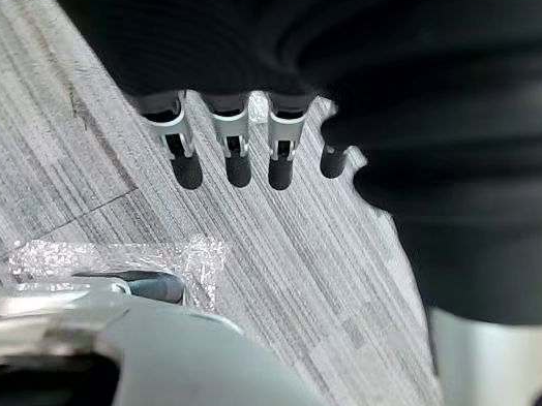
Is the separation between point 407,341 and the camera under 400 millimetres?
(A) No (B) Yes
A
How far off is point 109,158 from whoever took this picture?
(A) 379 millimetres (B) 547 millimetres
B
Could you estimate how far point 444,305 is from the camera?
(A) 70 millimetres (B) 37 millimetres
A
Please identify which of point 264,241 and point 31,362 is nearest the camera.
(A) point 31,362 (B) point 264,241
A
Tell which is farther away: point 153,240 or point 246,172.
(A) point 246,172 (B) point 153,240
B
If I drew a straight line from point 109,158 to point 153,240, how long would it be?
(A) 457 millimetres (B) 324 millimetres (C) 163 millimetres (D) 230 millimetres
C
